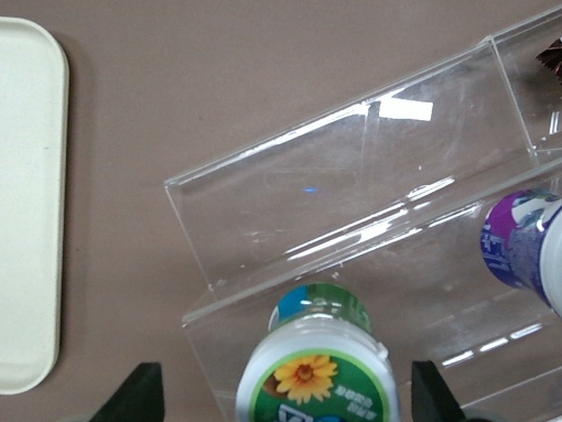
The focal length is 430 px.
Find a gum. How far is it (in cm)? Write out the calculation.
Location: (316, 413)
Opposite edges: (239, 382), (395, 382)
Size in pixels = 395 - 239 = 156 px
True size ≈ 5.1 cm
Distance = focal length × true size / size in pixels = 430 × 5.1 / 156 = 14.1 cm
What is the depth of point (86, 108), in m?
0.304
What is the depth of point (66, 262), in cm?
31.0
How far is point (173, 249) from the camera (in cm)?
30.7
